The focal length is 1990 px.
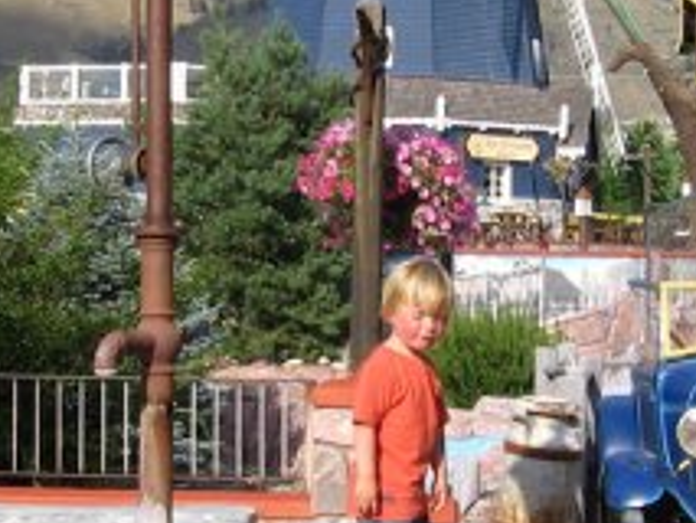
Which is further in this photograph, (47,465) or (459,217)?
(459,217)

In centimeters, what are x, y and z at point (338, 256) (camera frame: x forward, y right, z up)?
(2749, -13, 7)

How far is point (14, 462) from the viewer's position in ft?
42.2

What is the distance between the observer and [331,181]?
20.4 metres

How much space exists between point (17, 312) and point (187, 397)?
142 cm

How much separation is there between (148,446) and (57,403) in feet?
19.0

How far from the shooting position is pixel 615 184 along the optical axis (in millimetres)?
59750

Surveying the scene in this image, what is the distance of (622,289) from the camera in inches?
1251

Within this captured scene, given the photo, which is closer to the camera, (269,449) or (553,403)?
(553,403)

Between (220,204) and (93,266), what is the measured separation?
36.7 ft

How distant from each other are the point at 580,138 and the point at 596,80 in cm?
556

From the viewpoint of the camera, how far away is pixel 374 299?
1167 cm

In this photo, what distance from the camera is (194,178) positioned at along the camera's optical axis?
29155 mm

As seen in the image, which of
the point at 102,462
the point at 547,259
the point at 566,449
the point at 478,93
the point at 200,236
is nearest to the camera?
the point at 566,449

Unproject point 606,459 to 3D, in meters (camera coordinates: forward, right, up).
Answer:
(11.31, 1.48, -1.13)

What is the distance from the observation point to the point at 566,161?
49301 millimetres

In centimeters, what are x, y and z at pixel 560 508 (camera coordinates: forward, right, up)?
(993, 107, -124)

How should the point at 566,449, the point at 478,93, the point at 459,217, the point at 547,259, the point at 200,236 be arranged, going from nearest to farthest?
the point at 566,449 → the point at 459,217 → the point at 200,236 → the point at 547,259 → the point at 478,93

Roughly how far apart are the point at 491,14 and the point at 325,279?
27031 millimetres

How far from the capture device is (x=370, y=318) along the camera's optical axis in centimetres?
1167

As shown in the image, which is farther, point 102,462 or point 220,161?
point 220,161

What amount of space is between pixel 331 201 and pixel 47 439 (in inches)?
306

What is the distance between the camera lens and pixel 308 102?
30274 millimetres
